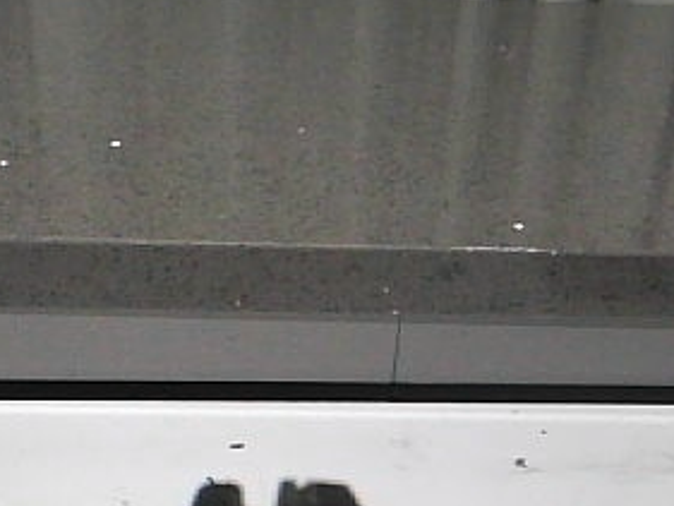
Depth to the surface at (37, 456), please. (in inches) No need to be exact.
Roughly 23 inches.

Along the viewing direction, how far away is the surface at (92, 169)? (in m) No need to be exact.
Roughly 0.70 meters.

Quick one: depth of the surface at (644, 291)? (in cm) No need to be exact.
Roughly 64 centimeters.

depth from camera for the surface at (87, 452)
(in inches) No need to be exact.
Roughly 23 inches.

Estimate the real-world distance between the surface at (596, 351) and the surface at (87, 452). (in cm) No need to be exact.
Roughly 28 centimeters.

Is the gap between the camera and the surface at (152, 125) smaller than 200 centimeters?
Yes.

